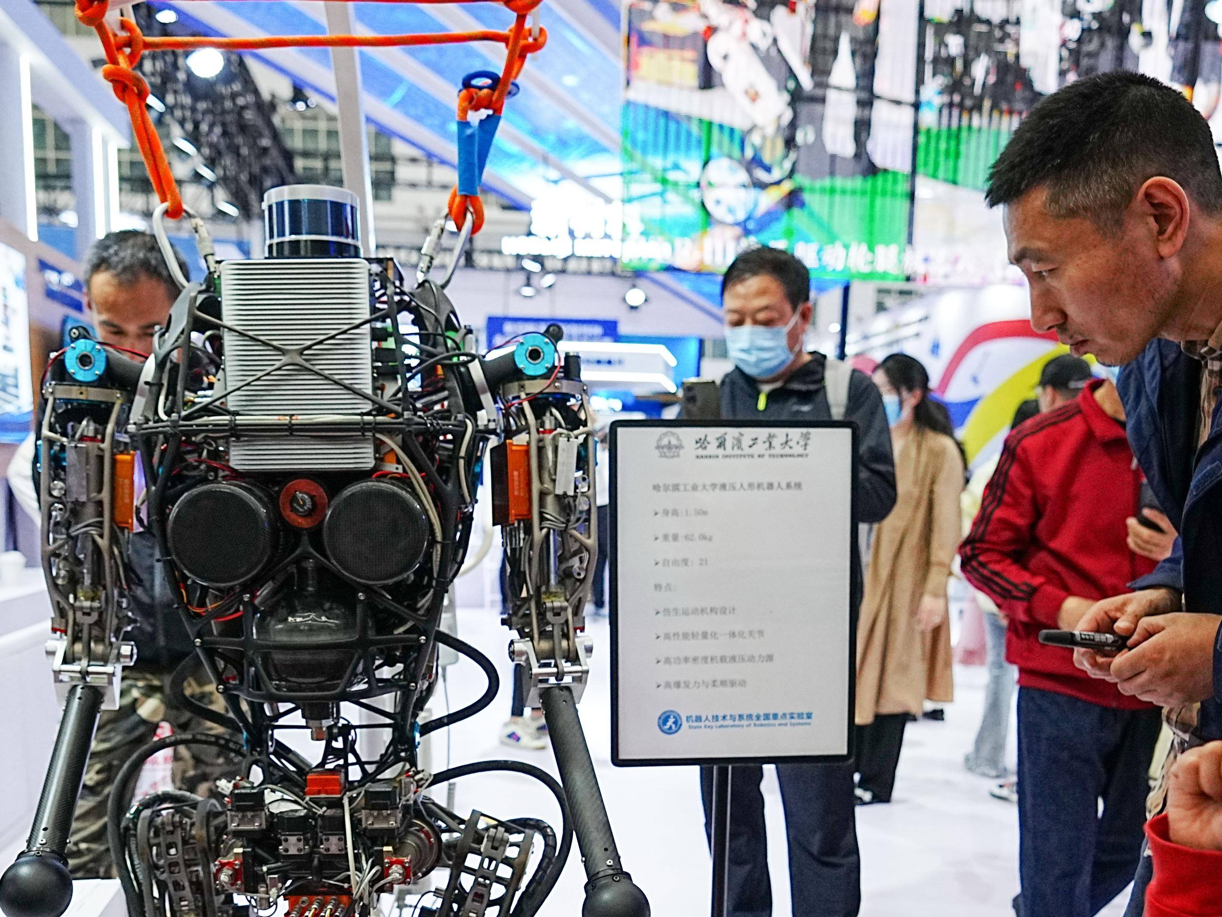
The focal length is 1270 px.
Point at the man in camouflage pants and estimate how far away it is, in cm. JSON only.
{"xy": [156, 620], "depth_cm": 230.6}
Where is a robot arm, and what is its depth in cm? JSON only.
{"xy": [559, 588], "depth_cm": 155.3}
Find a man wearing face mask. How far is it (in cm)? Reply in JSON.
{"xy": [801, 785], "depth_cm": 245.1}
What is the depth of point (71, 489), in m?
1.500
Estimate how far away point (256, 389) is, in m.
1.425
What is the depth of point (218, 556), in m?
1.407
